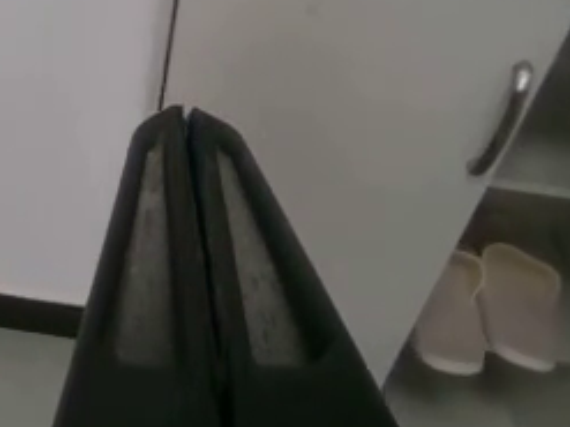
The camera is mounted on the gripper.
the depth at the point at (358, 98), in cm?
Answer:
Its depth is about 57.9 centimetres.
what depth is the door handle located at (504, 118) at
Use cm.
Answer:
Somewhere near 59.4 centimetres.
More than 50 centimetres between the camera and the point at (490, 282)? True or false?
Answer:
true
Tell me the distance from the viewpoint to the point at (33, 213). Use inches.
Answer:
Approximately 41.1 inches.
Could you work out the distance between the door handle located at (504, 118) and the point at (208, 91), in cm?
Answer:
Somewhere around 21.5 centimetres.
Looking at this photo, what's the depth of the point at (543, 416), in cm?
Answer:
Estimated at 105.9 centimetres.
